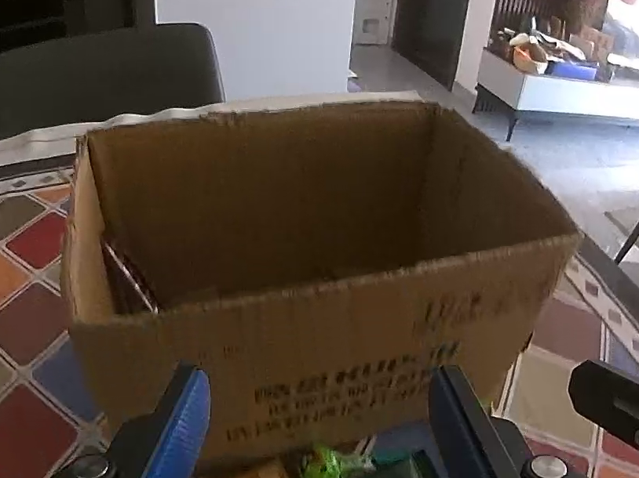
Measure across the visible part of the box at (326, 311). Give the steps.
Actual size ≈ 19.7 cm
Opposite edges: (298, 108), (345, 441)
Size in the image = √((345 − 298)² + (441 − 108)²) = 336 px
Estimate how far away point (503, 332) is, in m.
0.24
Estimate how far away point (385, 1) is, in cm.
324.9
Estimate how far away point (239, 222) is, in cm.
31.6
